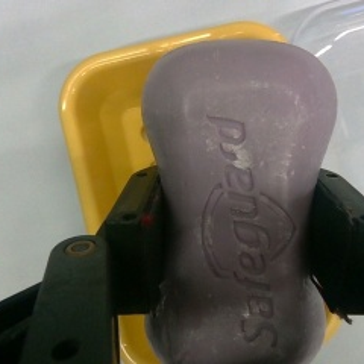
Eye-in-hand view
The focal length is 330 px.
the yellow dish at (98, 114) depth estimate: 5.6 inches
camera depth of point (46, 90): 6.4 inches
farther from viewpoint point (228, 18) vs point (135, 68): point (228, 18)
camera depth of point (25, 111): 6.5 inches
